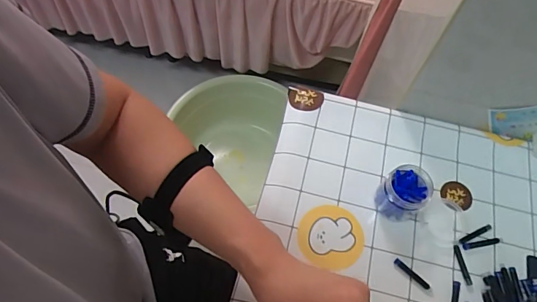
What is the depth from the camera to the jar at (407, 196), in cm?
48.4
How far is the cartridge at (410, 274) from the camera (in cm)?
46.7
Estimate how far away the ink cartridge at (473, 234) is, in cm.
49.3
